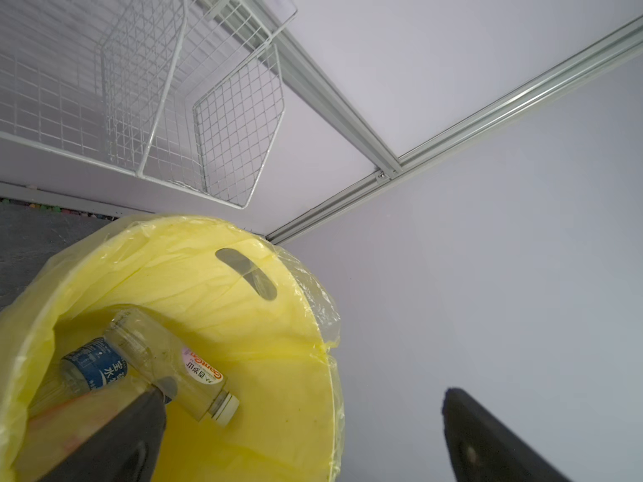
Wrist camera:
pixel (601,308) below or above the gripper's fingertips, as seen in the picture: above
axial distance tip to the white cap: 15.1 cm
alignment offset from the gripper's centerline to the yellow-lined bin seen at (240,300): 6.6 cm left, 12.2 cm down
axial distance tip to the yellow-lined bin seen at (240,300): 22.3 cm
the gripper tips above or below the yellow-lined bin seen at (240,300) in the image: below
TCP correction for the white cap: 8.3 cm left, 22.2 cm down
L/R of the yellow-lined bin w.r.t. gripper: left
